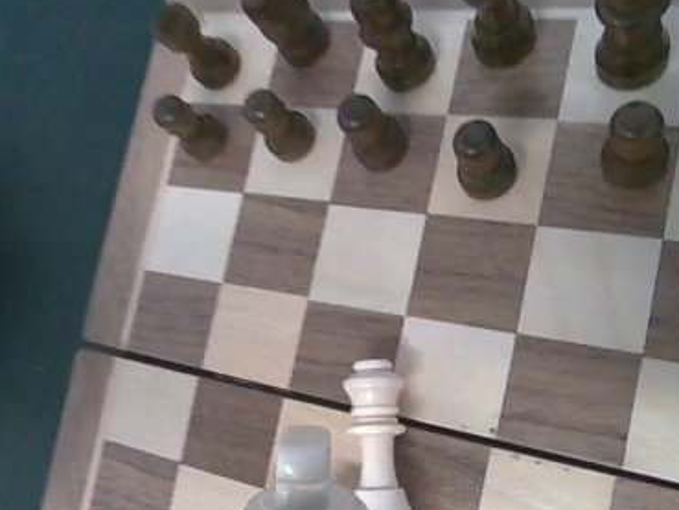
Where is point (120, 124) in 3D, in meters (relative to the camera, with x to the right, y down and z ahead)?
(-0.089, -0.053, 0.291)

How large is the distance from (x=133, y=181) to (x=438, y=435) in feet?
0.446

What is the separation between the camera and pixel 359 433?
188mm

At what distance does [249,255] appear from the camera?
226mm

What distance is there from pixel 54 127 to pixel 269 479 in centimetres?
18.5

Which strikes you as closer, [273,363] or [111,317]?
[273,363]

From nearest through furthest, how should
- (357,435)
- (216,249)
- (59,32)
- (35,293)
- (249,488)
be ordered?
(357,435), (249,488), (216,249), (35,293), (59,32)

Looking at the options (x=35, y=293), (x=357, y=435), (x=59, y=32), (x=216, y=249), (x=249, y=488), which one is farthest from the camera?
(x=59, y=32)

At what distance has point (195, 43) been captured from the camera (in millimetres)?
227

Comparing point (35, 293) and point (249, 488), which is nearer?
point (249, 488)

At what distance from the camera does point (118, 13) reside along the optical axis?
30.5cm

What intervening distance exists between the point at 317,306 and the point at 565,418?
0.075 m

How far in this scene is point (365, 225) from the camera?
0.215 meters

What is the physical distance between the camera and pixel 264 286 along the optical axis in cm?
22.2

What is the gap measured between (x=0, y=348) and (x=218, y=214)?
0.413ft

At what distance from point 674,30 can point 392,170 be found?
81 mm

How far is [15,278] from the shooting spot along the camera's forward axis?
293 mm

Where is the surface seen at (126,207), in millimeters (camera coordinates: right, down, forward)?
(-74, -17, 248)

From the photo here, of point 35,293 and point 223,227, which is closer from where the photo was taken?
point 223,227

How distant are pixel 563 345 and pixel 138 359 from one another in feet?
0.436

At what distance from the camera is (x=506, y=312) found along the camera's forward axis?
194mm

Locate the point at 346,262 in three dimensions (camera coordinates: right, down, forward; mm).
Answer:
(2, 2, 214)

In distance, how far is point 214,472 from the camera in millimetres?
213
